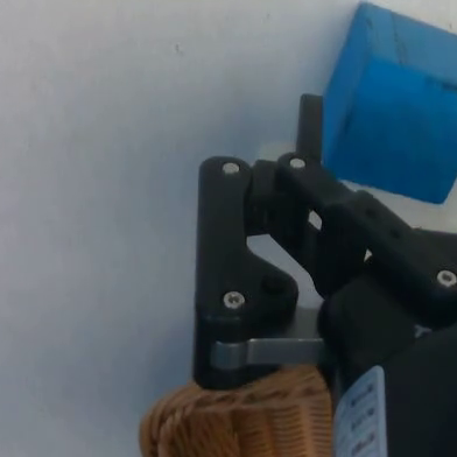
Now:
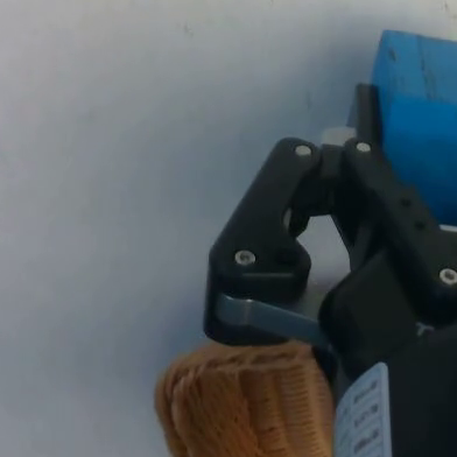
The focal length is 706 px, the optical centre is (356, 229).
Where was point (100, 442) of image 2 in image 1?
out of view
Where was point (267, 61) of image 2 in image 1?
[263, 84]
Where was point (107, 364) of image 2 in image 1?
[90, 396]
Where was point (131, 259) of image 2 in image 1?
[116, 288]
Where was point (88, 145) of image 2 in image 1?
[71, 170]
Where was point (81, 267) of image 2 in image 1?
[63, 296]
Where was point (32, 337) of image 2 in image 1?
[10, 368]
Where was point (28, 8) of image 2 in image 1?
[7, 26]
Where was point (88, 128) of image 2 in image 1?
[71, 153]
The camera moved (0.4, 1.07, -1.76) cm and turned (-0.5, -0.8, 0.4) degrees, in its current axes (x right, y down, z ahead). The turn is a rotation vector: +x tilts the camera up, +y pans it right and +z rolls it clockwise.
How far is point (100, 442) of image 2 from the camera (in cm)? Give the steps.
In image 1: out of view, so can't triangulate
Estimated depth ≈ 45.3 cm
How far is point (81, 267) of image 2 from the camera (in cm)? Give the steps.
In image 1: (63, 296)
Lens distortion: small
With the camera's turn undone = (63, 296) rotated by (0.5, 0.8, -0.4) degrees = (75, 291)
Shift in y = 291 − 267 = 24 px
Pixels from centre = 291 − 229 = 62 px
Depth = (focal length × move down − pixels from centre × move ahead) / shift = (706 × 1.07 − 62 × (-1.76)) / 24 = (755.42 − (-109.12)) / 24 = 864.54 / 24 = 36.0 cm
